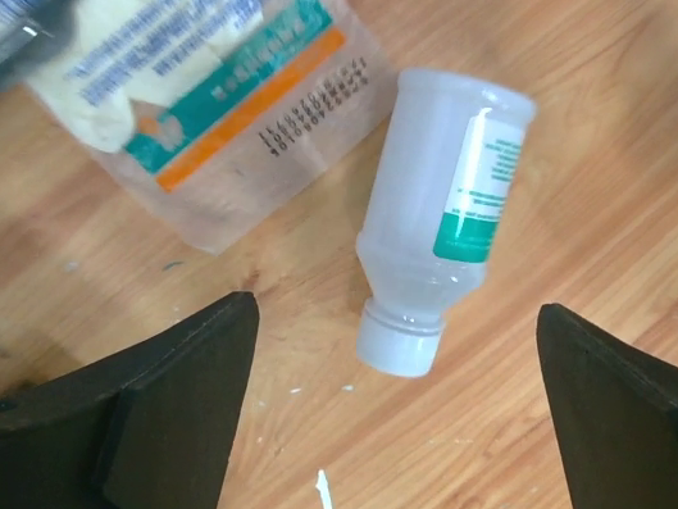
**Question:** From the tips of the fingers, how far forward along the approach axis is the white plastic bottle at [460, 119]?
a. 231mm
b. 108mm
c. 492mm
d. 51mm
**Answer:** d

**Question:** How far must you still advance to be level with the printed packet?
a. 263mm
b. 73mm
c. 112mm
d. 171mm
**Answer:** b

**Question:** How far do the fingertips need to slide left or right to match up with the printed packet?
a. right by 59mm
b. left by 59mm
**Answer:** b

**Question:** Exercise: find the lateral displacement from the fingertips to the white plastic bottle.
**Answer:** Right by 19mm

